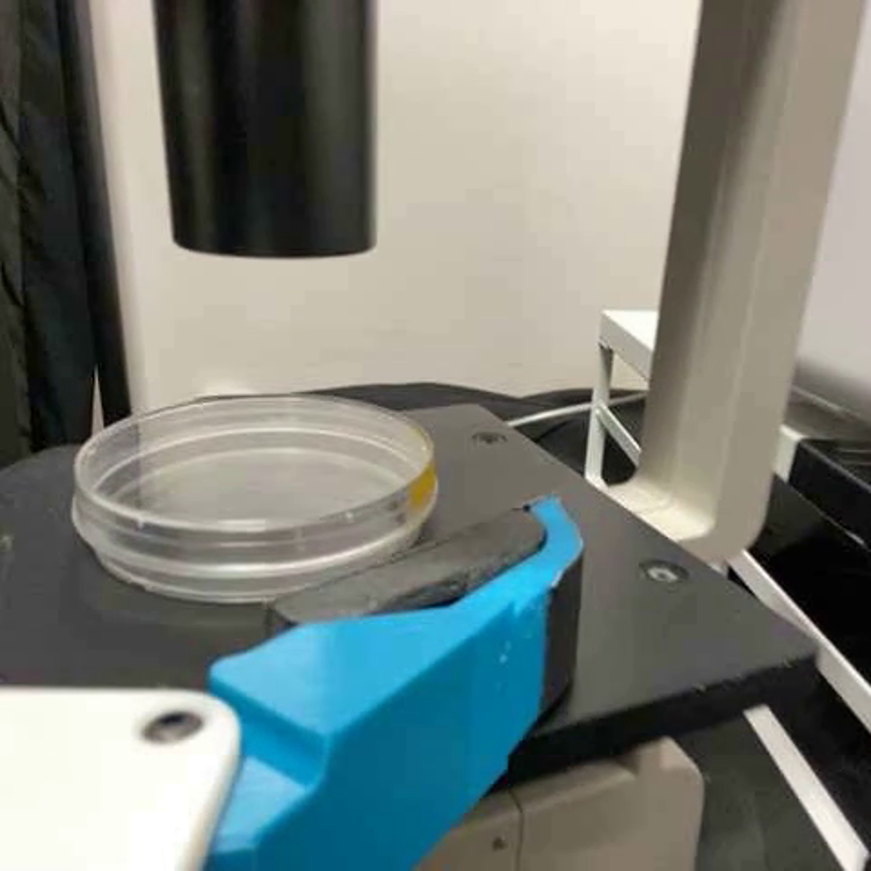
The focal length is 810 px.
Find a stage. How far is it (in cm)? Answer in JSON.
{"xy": [650, 636], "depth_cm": 18.3}
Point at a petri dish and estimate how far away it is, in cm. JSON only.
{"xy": [260, 499], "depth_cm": 20.4}
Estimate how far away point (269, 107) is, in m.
0.153
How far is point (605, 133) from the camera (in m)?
1.026
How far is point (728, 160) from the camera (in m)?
0.233
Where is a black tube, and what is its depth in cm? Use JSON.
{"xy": [271, 137], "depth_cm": 15.5}
